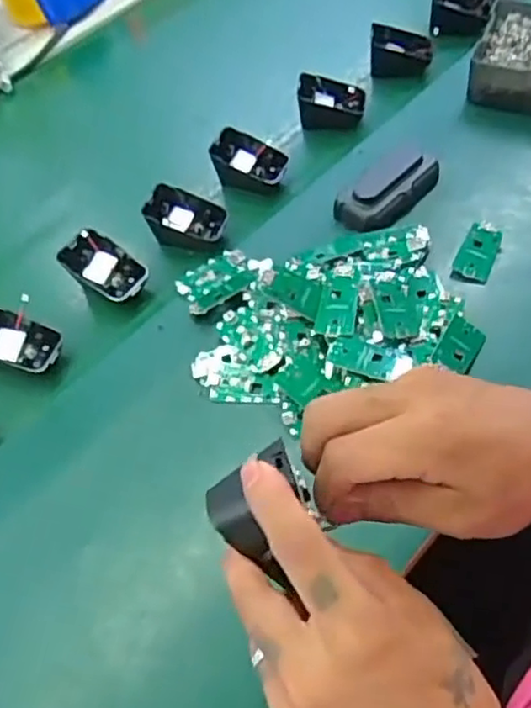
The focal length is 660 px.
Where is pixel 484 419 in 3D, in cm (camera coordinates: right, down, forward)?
(9.1, 2.8, 26.0)

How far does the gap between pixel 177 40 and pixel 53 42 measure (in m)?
0.18

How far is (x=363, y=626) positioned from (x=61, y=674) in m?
0.30

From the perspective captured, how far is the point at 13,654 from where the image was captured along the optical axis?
45.2 centimetres

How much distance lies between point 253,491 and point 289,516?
2.0cm

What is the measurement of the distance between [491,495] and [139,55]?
2.933 ft

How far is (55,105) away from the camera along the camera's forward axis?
36.09 inches

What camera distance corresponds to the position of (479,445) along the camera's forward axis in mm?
251

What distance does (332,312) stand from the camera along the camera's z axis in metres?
0.54

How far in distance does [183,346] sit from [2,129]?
1.478 feet

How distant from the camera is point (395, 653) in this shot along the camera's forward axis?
222 millimetres

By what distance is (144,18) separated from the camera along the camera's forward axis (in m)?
0.97

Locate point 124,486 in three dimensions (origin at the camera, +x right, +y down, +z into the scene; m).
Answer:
(-0.098, 0.102, 0.498)

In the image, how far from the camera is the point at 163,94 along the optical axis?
3.347 ft

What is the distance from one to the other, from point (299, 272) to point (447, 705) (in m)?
0.40

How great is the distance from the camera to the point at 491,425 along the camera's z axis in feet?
0.85

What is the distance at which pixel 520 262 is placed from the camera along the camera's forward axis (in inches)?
22.37

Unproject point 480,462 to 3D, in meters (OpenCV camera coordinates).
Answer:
(0.087, 0.045, 0.251)
